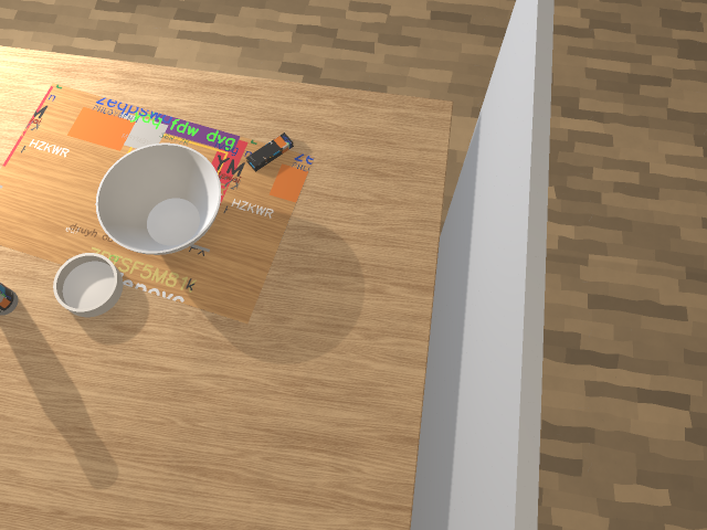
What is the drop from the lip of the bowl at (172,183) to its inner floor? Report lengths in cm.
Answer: Roughly 9cm
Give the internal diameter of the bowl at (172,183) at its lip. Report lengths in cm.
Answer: Roughly 19cm
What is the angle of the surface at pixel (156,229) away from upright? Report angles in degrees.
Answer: Roughly 90°
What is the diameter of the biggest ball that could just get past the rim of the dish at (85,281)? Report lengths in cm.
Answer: Roughly 9cm
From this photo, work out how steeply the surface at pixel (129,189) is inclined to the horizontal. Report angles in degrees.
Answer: Roughly 60°
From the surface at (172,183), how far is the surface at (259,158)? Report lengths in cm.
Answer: Roughly 15cm
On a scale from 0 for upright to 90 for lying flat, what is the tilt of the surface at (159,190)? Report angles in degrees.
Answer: Roughly 35°
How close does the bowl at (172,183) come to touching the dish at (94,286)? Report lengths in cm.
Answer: Roughly 4cm
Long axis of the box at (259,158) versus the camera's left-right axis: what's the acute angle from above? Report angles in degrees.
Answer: Roughly 39°
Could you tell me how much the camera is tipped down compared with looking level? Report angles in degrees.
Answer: Roughly 68°
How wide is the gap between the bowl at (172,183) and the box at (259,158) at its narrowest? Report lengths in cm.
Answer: Roughly 9cm
